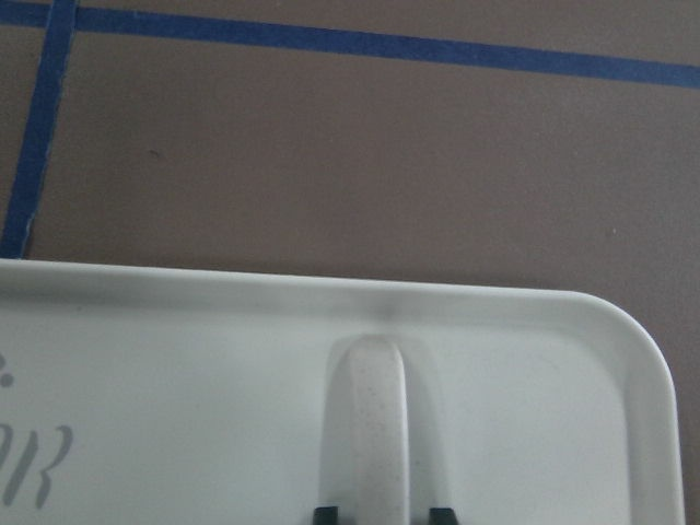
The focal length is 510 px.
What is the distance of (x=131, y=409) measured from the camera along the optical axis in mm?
157

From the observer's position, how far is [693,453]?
0.554 feet

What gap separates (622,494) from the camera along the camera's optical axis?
0.160 meters

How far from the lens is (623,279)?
0.589ft

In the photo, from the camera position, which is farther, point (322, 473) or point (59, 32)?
point (59, 32)

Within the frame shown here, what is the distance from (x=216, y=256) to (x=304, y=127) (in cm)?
5.6

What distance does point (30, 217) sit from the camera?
169 millimetres

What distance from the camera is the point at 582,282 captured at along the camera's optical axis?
17.8cm

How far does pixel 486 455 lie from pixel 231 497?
8.0 cm

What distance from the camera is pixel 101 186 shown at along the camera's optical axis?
17.3cm

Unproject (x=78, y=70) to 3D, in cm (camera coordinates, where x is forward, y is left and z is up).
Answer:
(18.1, 9.7, 7.0)

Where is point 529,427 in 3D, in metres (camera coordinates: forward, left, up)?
(0.163, -0.058, -0.052)

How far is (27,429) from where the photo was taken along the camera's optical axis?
6.05 inches

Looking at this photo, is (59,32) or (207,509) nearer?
(207,509)

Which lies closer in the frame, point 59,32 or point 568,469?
point 568,469

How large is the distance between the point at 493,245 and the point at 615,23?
107 millimetres

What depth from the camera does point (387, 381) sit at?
0.515 ft

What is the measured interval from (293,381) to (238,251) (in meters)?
0.047

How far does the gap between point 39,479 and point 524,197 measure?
0.596ft

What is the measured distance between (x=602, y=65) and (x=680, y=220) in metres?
0.066

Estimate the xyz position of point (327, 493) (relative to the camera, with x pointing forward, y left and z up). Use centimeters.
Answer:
(15.5, 0.7, -7.0)
